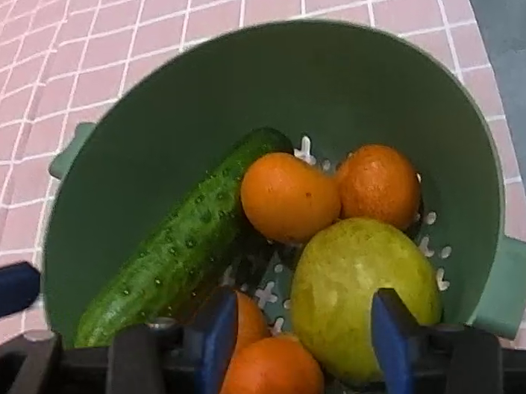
Q1. Suppose the cucumber was accidentally set down in the yellow-green fruit at (360, 257)'s spot. To return it, should it go right or left in this view?
A1. left

Q2. For a person standing opposite the camera and facing it, which side of the orange at (286, 195) is the cucumber on from their point of view, left or right?
A2. right

